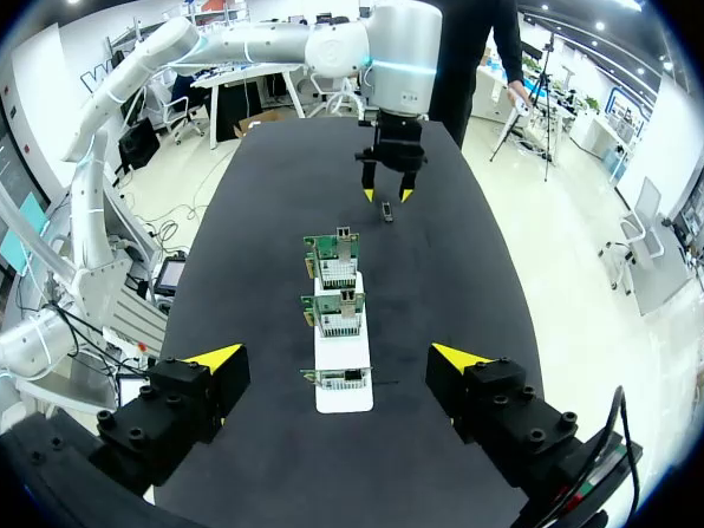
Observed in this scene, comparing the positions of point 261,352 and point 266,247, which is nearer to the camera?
point 261,352

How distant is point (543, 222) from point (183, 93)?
3.781m

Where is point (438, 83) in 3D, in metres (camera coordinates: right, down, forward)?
(0.378, -0.772, 0.816)

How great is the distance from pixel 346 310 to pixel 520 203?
204.2 centimetres

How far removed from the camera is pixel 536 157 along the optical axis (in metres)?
2.110

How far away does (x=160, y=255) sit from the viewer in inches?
53.16

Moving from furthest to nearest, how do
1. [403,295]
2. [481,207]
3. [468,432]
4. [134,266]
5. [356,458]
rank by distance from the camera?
1. [134,266]
2. [481,207]
3. [403,295]
4. [356,458]
5. [468,432]

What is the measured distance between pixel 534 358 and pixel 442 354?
0.389 metres

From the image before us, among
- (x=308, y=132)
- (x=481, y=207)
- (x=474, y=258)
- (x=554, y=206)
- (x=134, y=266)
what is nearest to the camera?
(x=474, y=258)

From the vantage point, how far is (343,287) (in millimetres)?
387

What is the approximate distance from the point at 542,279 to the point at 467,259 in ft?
4.451

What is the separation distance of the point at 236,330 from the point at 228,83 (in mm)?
2322

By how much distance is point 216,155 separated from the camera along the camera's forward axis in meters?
1.947

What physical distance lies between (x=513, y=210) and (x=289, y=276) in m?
1.857

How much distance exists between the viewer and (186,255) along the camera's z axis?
1317 mm

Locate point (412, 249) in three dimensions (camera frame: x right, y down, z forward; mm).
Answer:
(113, -26, 455)

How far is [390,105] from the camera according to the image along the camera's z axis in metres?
0.312

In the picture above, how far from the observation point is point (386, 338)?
14.49 inches

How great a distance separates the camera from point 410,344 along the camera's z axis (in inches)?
14.26

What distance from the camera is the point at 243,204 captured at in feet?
1.720

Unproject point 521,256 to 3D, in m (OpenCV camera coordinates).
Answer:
(1.133, -0.044, 1.393)

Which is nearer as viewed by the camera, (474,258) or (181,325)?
(181,325)
